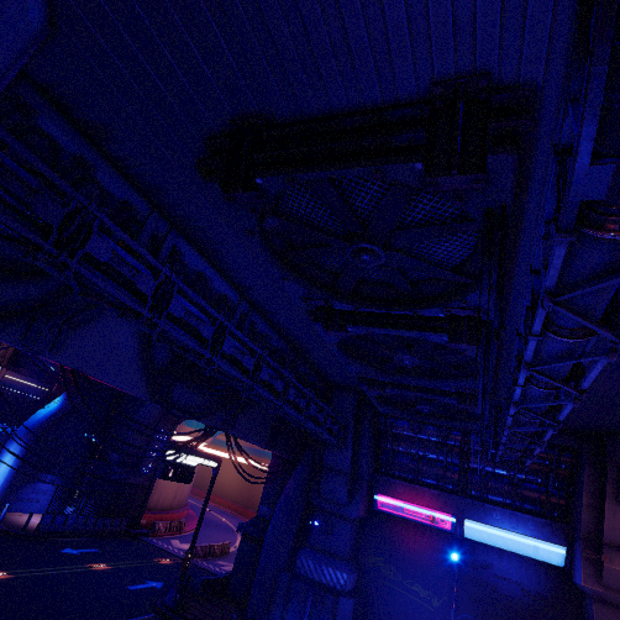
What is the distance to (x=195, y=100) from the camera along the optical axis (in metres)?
6.81

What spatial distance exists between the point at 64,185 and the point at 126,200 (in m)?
3.19

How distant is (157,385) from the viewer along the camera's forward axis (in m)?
13.4

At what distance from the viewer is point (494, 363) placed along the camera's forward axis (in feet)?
37.8

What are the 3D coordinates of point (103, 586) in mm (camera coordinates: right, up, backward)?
(-10740, -14227, -20265)

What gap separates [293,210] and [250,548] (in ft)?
78.6

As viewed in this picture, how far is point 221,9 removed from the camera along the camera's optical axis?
529cm

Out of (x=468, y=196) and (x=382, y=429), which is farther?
(x=382, y=429)

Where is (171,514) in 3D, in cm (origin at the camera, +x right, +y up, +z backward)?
(-1378, -2005, -3881)

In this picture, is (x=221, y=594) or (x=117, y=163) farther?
(x=221, y=594)

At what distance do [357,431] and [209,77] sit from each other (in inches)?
799

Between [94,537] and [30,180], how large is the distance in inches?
1201

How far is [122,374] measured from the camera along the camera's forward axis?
1266 cm

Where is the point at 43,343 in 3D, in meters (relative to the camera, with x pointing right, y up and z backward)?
(-7.13, -0.90, -10.15)

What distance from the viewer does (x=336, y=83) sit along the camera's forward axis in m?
5.96

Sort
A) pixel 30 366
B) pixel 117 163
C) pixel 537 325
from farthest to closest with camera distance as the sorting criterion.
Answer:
pixel 30 366
pixel 117 163
pixel 537 325

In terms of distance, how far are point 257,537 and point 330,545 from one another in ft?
17.0

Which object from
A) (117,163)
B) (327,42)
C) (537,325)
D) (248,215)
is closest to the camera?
(327,42)

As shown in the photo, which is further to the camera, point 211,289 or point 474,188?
point 211,289

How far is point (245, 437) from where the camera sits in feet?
65.5

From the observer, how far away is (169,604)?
19875 millimetres

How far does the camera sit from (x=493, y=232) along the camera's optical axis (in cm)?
600

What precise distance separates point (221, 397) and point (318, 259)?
34.5 ft
